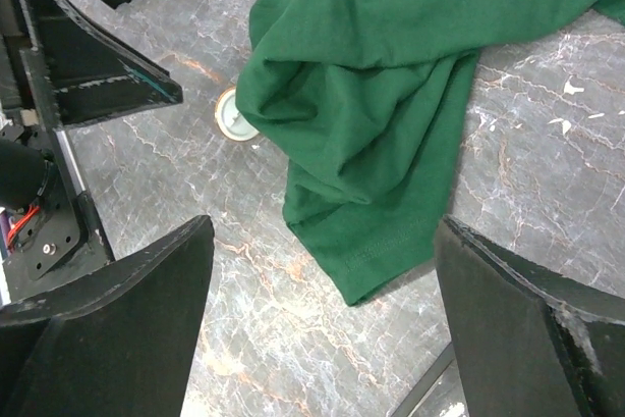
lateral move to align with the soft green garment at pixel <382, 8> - right: 3.7 centimeters
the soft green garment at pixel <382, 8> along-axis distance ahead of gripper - 17.8 centimeters
